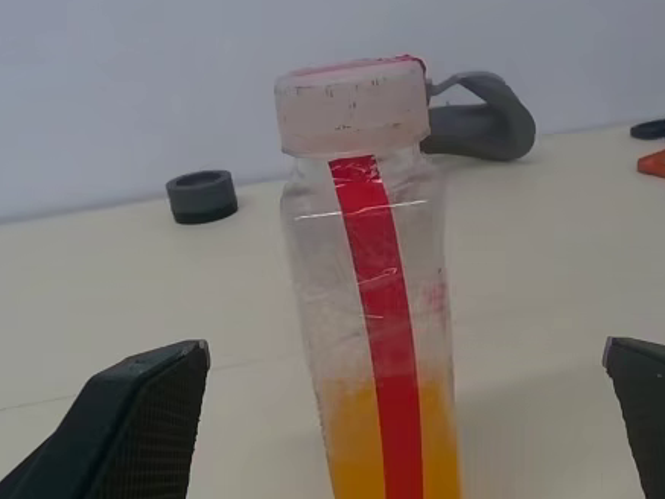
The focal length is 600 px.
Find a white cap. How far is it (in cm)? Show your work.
Position in the image: (361, 107)
Opposite edges: (279, 118), (427, 98)
Size in pixels = sqrt((427 - 279)**2 + (118 - 98)**2) = 149 px
True size ~ 3.6 cm
Distance = focal length * true size / size in pixels = 600 * 3.6 / 149 = 14.5 cm
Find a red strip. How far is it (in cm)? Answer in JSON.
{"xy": [364, 201], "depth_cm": 14.4}
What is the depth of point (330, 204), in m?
0.145
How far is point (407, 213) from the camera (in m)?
0.144
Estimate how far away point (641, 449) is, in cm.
9.3
